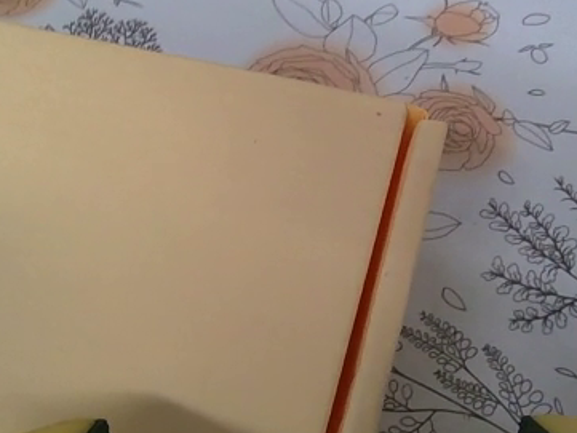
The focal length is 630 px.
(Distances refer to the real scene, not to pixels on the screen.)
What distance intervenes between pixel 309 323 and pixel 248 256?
0.053ft

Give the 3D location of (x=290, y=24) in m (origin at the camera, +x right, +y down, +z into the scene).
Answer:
(0.001, -0.058, 0.188)

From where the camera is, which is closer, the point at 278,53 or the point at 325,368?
the point at 325,368

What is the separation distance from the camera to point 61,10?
19.7 centimetres

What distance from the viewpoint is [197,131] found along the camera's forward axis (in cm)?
12.1

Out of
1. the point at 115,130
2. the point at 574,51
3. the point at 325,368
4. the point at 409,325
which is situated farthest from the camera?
the point at 574,51

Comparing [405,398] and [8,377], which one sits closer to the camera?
[8,377]

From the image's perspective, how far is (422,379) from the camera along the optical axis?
0.139 metres

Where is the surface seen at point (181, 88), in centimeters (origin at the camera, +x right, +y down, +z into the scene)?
(-2.1, -2.6, 12.5)

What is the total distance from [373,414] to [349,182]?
39mm

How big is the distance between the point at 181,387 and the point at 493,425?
72 millimetres

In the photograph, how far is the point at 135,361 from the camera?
10.4 centimetres

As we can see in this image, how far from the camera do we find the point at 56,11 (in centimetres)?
19.7

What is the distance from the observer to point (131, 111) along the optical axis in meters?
0.124

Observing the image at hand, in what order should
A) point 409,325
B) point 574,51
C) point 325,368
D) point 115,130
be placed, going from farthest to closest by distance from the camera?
point 574,51 → point 409,325 → point 115,130 → point 325,368

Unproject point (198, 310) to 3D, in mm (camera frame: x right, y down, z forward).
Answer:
(-15, 16, 106)

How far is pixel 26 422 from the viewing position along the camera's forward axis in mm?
104

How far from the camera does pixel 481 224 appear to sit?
0.155m

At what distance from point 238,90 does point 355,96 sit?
23 mm

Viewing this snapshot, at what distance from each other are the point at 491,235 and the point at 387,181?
2.22 inches

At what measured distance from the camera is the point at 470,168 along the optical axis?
162mm

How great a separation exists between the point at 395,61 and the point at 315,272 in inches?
3.80

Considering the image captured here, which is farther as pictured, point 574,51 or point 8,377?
point 574,51
